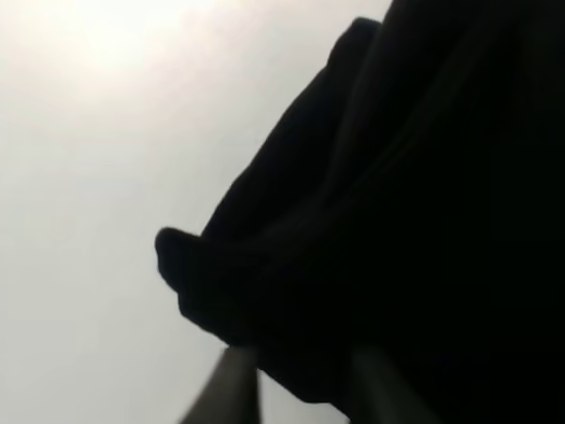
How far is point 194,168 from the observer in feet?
0.929

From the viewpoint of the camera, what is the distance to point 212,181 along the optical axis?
10.92 inches

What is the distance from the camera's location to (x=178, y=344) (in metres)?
0.284

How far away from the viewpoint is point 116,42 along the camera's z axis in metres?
0.311

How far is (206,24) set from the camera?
0.927 feet

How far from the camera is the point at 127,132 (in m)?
0.305

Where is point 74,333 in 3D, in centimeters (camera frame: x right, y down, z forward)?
(-10.0, 5.8, 31.9)

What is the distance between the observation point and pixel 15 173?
1.142ft

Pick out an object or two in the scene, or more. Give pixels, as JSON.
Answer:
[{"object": "garment", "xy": [445, 186]}]

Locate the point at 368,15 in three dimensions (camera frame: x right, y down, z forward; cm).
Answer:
(3.2, -7.3, 24.3)

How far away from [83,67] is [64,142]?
3.9 centimetres

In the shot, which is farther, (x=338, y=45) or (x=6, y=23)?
(x=6, y=23)

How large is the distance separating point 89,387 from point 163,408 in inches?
1.82

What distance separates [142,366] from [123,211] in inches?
2.78

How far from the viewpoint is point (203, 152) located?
28.1cm

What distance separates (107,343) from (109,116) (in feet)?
0.349
